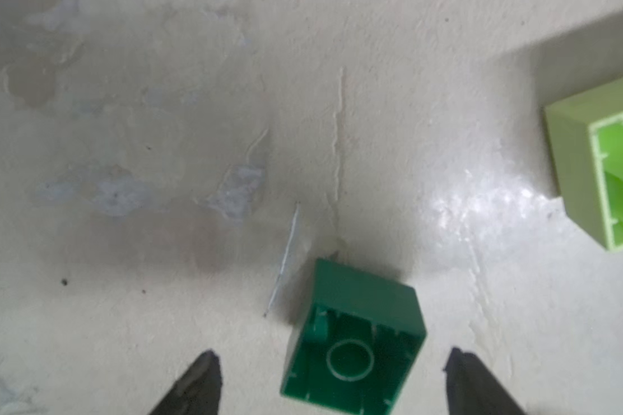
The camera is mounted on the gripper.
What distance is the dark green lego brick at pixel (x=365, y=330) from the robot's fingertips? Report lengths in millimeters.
11 mm
